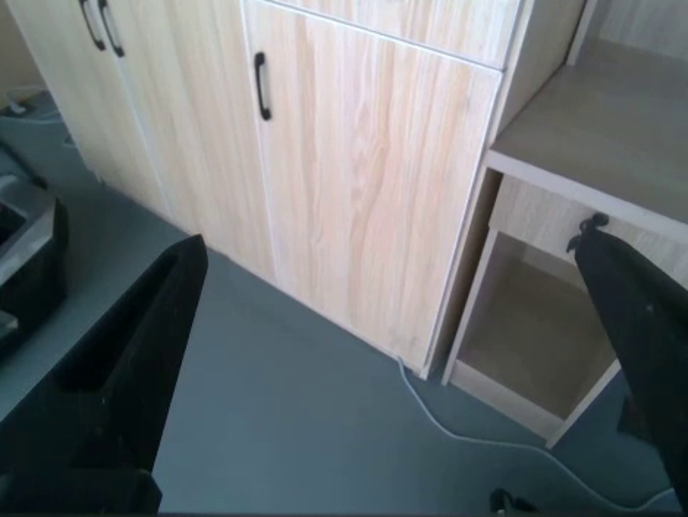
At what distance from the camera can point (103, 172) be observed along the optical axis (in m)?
1.358

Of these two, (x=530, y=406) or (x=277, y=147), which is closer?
(x=277, y=147)

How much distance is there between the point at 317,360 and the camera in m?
1.115

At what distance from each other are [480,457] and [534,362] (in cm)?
22.7

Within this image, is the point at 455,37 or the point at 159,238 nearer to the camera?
the point at 455,37

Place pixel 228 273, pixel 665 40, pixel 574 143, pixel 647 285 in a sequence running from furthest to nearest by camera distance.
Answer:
pixel 228 273 → pixel 665 40 → pixel 574 143 → pixel 647 285

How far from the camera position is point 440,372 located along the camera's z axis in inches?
43.01

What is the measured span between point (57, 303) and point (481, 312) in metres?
1.011

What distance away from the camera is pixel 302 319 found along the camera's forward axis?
1.184 meters

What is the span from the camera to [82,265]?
126.6 centimetres

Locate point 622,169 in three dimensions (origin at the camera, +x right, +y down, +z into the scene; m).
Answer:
(0.356, -0.113, 0.617)

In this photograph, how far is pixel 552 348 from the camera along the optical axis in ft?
3.354

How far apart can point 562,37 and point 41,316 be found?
4.054 feet

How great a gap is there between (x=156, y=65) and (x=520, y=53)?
0.684 metres

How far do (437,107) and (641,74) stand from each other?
0.382m

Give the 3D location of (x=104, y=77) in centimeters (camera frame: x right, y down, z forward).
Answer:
(-52.0, -39.2, 105.2)

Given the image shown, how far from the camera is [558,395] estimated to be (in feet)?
3.146

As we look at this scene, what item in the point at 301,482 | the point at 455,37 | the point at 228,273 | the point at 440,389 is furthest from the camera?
the point at 228,273

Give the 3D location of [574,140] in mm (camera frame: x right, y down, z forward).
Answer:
(312, -159, 656)

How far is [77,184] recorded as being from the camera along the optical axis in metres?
1.446

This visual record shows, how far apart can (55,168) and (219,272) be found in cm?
69.0

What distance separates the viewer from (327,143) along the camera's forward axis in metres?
0.794

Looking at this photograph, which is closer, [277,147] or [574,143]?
[574,143]
